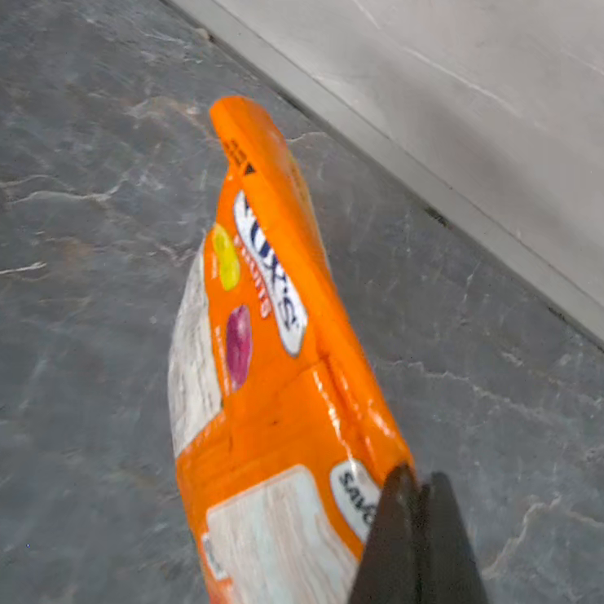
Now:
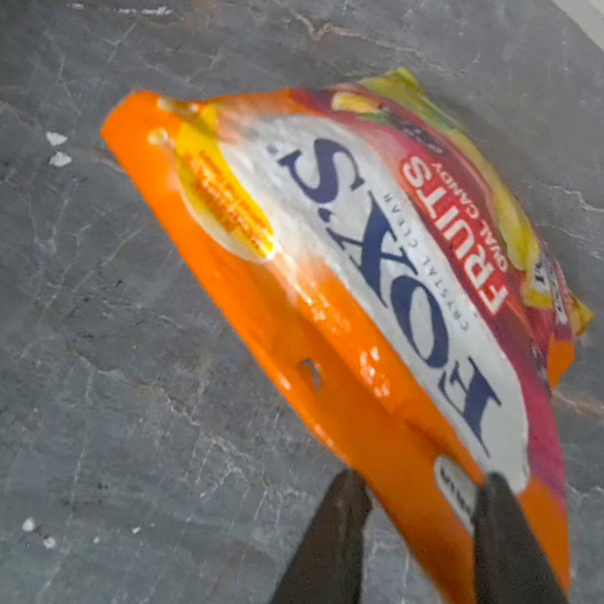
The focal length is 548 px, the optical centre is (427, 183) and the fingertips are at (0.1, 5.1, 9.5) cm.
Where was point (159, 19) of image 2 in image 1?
[32, 274]
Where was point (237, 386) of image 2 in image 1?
out of view
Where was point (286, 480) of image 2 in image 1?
out of view
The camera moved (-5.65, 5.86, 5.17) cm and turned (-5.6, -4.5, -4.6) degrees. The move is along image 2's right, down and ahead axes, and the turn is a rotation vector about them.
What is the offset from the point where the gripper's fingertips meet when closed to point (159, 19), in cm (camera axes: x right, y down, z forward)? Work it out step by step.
Same point in image 1: (32, 274)
Lens distortion: small, but non-square pixels can throw off triangulation
Depth ≈ 21.1 cm
Right of the camera ≈ -10.3 cm
Down from the camera ≈ -5.9 cm
From the fingertips = (right, down, depth) − fingertips = (-10.3, -5.9, 21.1) − (0.1, 5.1, 9.5) = (-10.4, -11.0, 11.6) cm
Would the fingertips close on that exact spot? no
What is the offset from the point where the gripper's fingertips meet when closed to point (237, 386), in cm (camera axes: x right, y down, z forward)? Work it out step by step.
Same point in image 1: out of view, so can't triangulate
Depth ≈ 18.5 cm
Right of the camera ≈ -6.4 cm
Down from the camera ≈ 6.4 cm
From the fingertips = (right, down, depth) − fingertips = (-6.4, 6.4, 18.5) − (0.1, 5.1, 9.5) = (-6.5, 1.3, 9.0) cm
Would the fingertips close on that exact spot? no
